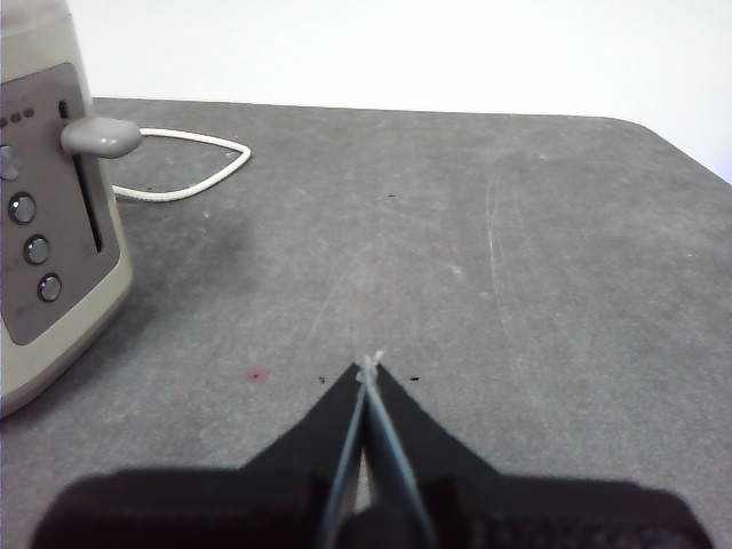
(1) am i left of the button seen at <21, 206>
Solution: No
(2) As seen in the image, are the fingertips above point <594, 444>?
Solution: Yes
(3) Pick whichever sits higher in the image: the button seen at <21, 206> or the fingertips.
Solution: The button seen at <21, 206>
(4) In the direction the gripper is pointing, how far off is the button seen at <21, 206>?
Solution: Around 9.9cm
